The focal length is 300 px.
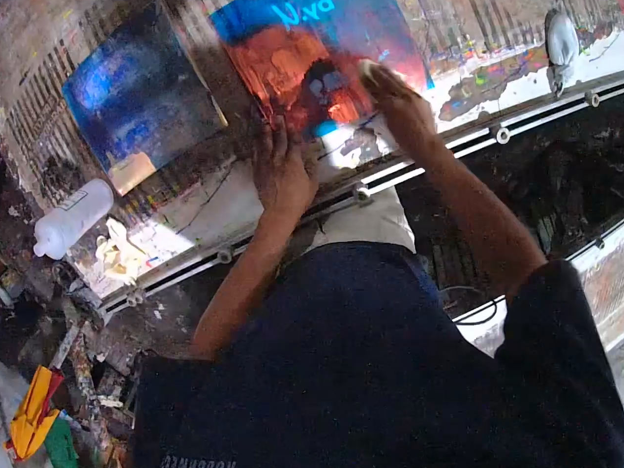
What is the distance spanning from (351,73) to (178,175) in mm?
378

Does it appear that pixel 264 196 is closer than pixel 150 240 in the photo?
Yes

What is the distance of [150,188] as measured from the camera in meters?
0.565

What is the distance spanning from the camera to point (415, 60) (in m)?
0.442

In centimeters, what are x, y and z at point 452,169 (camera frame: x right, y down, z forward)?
(20.2, -9.4, 39.7)

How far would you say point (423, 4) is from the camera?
384 millimetres

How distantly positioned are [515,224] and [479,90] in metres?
0.299

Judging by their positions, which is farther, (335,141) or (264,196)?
(335,141)

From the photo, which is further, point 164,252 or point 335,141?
point 164,252

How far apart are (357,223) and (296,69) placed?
11.37 inches

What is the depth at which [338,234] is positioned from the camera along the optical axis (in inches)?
20.05

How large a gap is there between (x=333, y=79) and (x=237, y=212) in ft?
1.070

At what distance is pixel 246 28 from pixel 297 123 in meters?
0.199

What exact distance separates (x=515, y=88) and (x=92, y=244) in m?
1.040

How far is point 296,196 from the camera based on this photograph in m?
0.456

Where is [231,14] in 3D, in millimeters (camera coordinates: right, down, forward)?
(-142, -373, 401)

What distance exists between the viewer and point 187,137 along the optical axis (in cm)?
51.5

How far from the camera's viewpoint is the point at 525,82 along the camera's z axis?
0.443 meters

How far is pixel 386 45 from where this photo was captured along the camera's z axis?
429 mm

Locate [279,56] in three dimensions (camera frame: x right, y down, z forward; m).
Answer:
(-0.059, -0.298, 0.446)

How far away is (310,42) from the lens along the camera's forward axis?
17.01 inches
